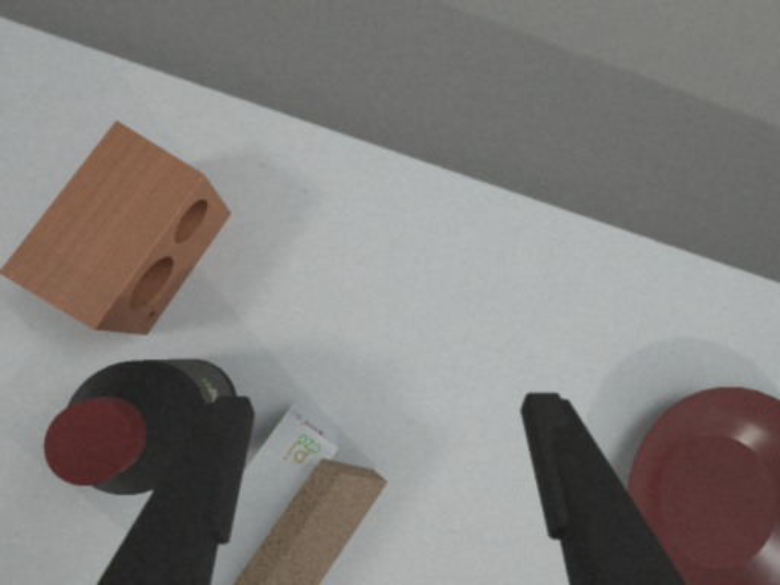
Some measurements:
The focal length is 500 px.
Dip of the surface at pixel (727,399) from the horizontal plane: 29 deg
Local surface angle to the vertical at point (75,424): 90 deg
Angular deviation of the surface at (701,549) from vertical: 90 deg
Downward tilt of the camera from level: 80 deg
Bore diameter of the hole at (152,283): 35 mm
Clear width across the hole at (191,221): 28 mm
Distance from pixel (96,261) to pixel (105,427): 98 mm
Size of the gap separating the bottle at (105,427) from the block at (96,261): 22 mm
